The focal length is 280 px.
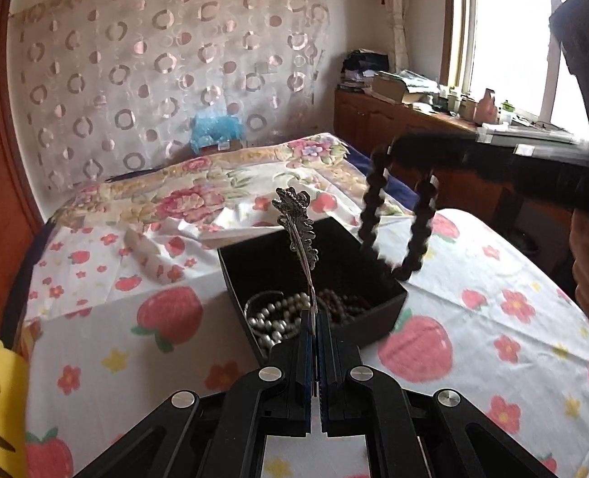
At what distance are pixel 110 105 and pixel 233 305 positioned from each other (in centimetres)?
188.3

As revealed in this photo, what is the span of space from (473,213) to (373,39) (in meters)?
1.64

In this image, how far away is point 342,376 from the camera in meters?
0.08

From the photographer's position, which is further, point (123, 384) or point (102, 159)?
point (102, 159)

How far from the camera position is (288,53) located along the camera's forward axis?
66.62 inches

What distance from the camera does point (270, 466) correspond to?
0.492 ft

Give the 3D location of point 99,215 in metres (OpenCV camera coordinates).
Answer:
(-0.769, -0.098, 0.897)

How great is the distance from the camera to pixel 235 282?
0.27 m

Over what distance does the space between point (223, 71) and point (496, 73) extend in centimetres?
186.8

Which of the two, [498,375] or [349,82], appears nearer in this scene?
[498,375]

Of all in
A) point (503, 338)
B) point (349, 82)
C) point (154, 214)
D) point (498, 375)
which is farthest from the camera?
point (349, 82)

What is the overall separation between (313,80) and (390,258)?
79.04 inches

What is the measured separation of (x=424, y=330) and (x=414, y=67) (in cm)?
214.8

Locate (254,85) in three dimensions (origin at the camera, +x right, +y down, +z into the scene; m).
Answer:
(-0.300, -1.099, 1.779)

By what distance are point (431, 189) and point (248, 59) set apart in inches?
78.38

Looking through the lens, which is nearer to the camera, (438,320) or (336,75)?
(438,320)

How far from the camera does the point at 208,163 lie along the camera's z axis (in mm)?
1240

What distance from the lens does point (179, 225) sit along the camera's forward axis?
31.85 inches

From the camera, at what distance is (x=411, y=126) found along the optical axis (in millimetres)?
1474

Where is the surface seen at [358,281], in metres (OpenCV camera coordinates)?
(0.063, 0.042, 0.268)

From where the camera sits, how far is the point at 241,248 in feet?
0.87

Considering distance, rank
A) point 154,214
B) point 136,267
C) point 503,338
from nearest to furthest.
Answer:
point 503,338, point 136,267, point 154,214

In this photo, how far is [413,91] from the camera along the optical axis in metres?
1.42
